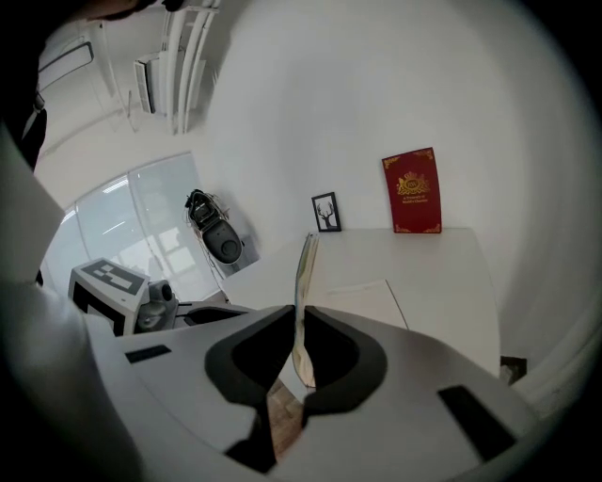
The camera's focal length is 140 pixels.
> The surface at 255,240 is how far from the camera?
~167.1 cm.
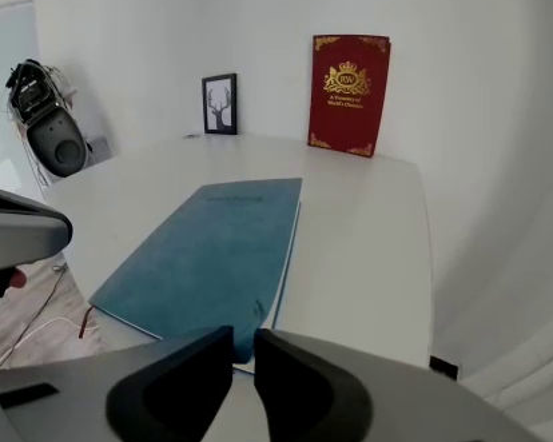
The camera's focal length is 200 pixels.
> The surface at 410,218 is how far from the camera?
~26.1 cm.
